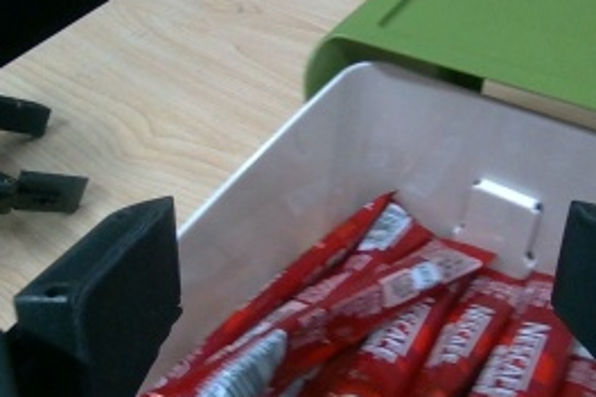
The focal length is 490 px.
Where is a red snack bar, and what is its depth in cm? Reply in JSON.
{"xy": [475, 323], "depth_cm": 17.3}
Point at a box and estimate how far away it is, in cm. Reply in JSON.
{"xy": [393, 131], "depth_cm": 19.3}
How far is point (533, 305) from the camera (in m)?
0.179
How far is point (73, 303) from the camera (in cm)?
6.2
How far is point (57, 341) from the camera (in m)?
0.063
